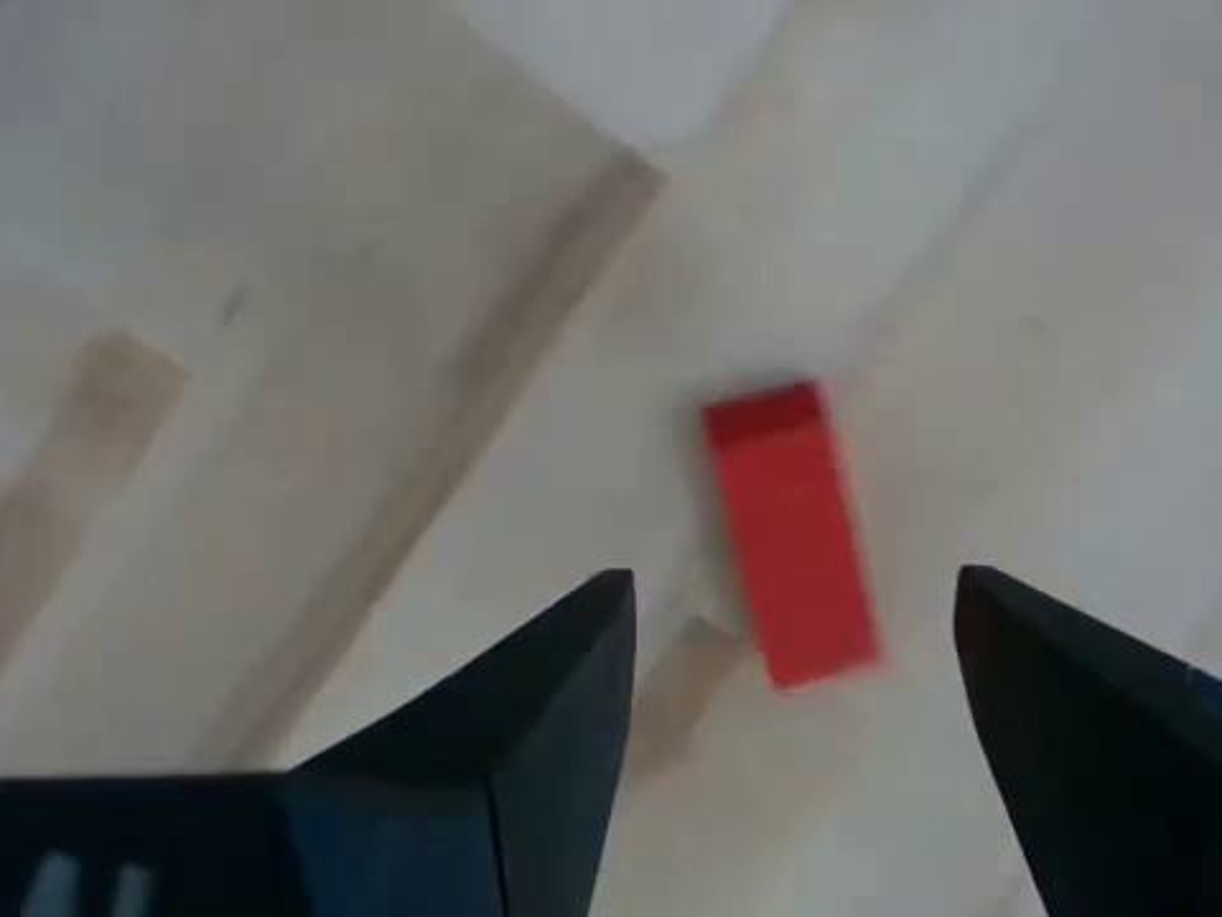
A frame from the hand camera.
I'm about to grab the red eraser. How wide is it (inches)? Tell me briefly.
About 0.9 in, judging by the image.
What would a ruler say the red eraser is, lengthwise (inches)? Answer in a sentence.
It's 2.0 in long.
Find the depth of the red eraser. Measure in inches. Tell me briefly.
5.4 in from the camera.
